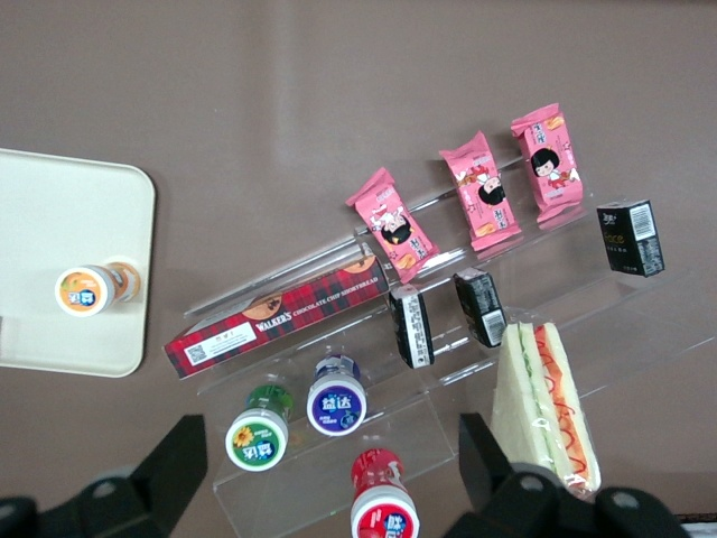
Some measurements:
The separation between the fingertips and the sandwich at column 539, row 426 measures 255 mm.
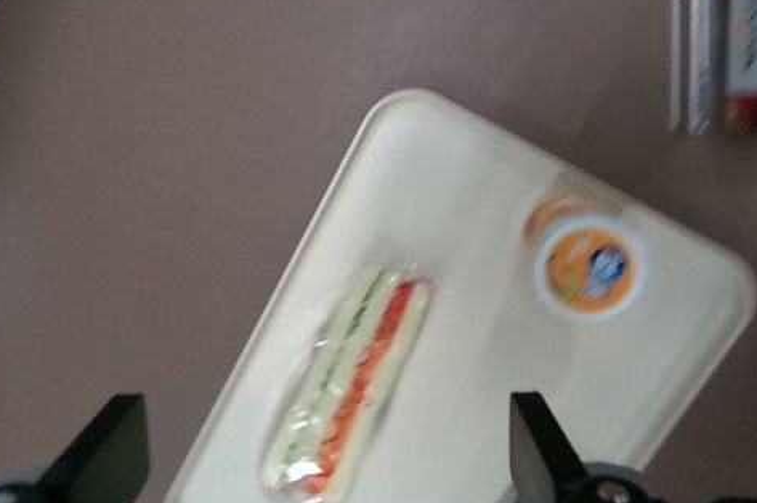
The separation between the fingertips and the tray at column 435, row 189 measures 251 mm.
